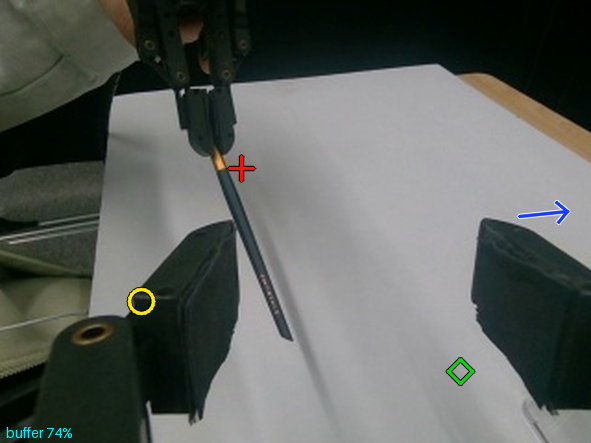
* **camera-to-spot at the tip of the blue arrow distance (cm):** 35.2
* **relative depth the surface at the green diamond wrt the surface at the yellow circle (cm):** 16.9
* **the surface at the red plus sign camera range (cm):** 40.7
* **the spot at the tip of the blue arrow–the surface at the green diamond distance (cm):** 21.5
